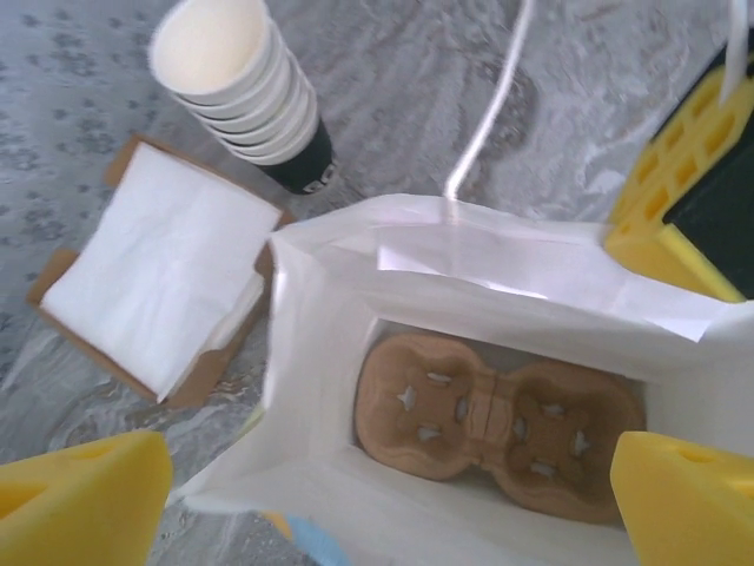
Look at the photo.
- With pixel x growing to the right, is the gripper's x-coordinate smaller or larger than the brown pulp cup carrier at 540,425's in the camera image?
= smaller
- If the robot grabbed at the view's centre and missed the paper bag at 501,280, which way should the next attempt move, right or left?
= right
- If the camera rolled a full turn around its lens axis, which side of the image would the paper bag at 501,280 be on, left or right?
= right
